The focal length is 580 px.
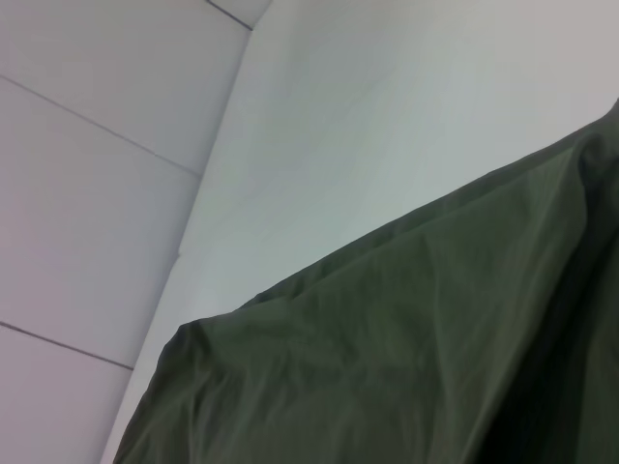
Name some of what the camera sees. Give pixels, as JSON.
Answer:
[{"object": "shirt", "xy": [406, 348]}]

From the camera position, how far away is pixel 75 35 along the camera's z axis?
112.5cm

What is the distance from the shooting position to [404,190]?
1.440 ft

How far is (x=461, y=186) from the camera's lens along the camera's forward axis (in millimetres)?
377

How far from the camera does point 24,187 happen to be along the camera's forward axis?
0.995 m

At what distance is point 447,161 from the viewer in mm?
405

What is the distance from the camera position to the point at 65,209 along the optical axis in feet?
3.348

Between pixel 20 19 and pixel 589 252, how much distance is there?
44.14 inches

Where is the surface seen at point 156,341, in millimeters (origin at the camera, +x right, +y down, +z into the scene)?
(-250, 168, 928)

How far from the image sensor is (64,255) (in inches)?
39.14

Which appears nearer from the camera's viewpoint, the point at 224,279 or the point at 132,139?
the point at 224,279

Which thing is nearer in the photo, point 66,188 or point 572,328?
point 572,328

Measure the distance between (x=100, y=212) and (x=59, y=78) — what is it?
26.3 centimetres

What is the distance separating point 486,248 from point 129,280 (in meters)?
0.835

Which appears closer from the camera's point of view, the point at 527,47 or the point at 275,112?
the point at 527,47

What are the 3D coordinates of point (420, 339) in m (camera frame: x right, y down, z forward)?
(0.060, 0.059, 0.334)

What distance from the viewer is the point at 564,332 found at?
0.828ft

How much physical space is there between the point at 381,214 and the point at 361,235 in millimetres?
26
